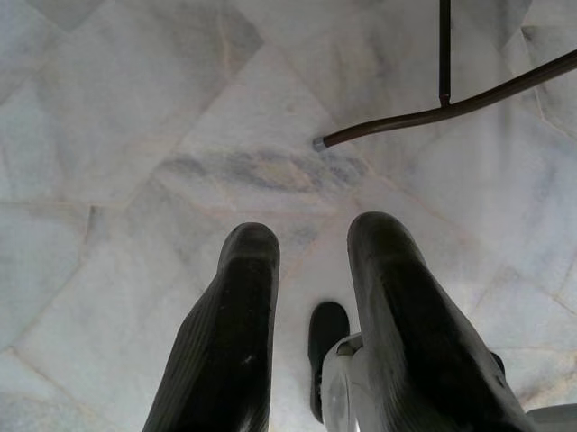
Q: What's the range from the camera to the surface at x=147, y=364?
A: Somewhere near 25.1 inches.
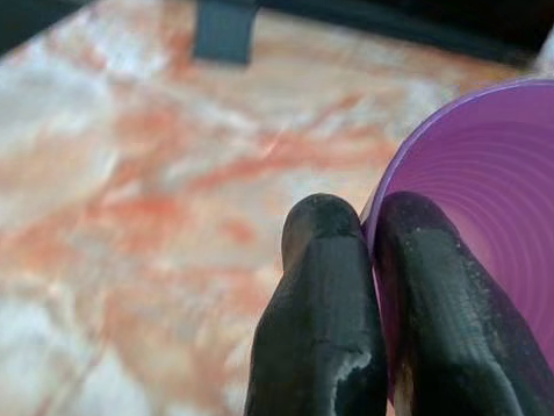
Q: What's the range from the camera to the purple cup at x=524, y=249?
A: Somewhere near 5.4 inches.
